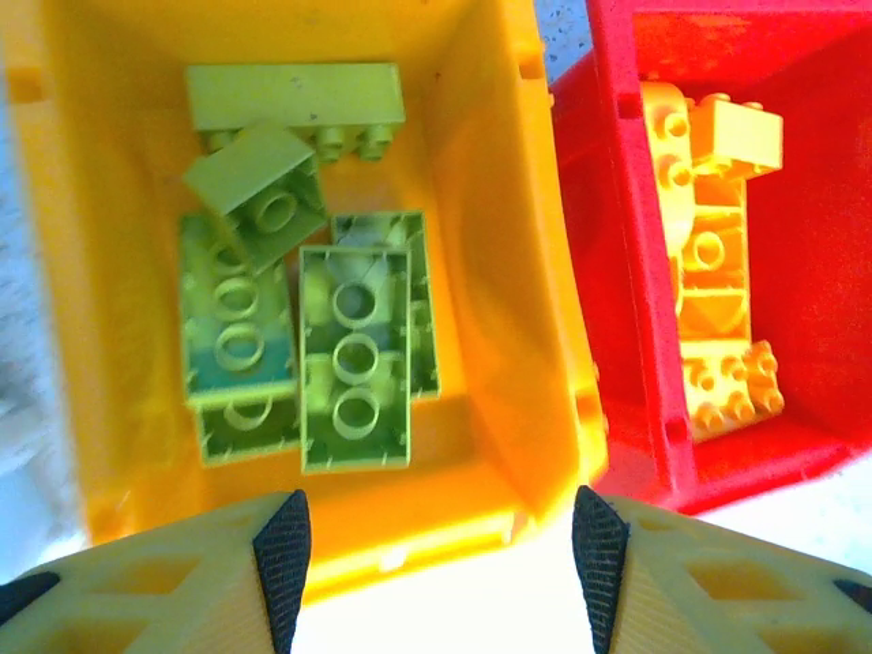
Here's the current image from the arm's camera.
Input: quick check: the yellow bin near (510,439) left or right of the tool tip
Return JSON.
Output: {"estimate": "right"}
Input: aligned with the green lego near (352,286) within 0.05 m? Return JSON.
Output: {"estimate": true}
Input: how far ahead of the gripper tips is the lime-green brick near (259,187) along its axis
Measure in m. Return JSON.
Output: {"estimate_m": 0.074}
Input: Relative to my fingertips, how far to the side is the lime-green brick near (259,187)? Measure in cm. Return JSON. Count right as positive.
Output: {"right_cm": -5.0}
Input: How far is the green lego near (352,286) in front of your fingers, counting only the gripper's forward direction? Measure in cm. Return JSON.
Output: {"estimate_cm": 8.2}
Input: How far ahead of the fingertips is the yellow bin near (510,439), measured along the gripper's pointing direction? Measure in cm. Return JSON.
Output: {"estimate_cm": 7.1}
